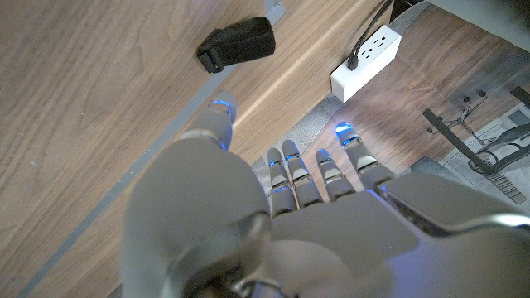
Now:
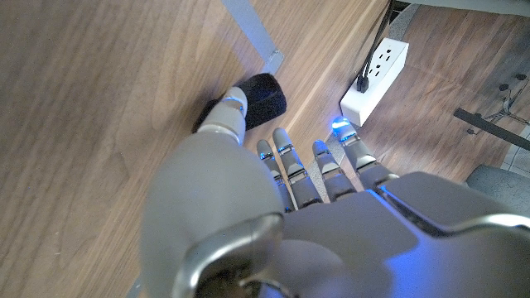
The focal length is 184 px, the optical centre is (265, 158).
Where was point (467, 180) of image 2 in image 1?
[411, 166]
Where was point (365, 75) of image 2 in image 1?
[356, 54]
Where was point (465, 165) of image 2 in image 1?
[414, 154]
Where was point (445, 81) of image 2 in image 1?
[426, 82]
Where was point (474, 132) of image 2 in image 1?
[432, 132]
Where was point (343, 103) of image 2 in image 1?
[333, 75]
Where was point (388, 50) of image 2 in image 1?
[383, 38]
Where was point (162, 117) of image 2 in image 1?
[177, 29]
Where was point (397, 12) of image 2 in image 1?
[409, 5]
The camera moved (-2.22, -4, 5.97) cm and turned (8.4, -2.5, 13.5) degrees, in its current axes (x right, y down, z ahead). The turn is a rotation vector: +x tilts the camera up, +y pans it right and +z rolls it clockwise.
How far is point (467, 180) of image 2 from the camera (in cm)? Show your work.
In image 1: (411, 166)
Lens distortion: small
With the camera's turn undone = (411, 166) rotated by (-8.4, 2.5, -13.5) degrees = (426, 157)
Shift in x = 426 - 467 = -41 px
Pixels from centre = 426 - 265 = 161 px
Depth = (focal length * move right - pixels from centre * move ahead) / shift = (184 * (-2.22) - 161 * 5.97) / (-41) = (-408.48 - 961.17) / (-41) = -1369.65 / (-41) = 33.4 cm
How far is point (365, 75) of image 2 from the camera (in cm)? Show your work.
In image 1: (356, 54)
Lens distortion: small, but non-square pixels can throw off triangulation
Depth by eye ≈ 31.4 cm
